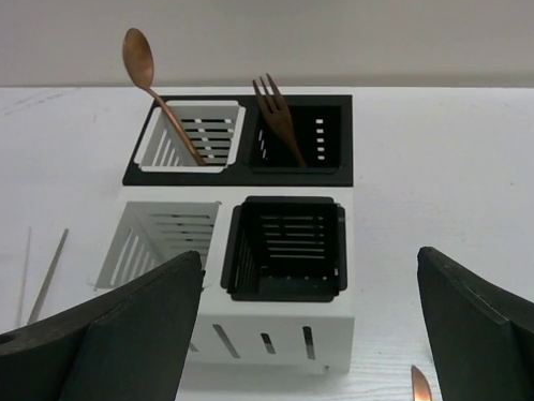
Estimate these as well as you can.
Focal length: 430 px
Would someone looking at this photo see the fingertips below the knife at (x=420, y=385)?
no

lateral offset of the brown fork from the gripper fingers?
left: 0.039 meters

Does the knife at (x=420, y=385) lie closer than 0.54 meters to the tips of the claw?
yes

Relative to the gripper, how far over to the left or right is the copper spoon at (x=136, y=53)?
left: 0.158 meters

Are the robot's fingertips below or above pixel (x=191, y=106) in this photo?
below

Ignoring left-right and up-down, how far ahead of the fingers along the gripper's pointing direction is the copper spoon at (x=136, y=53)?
0.259 meters

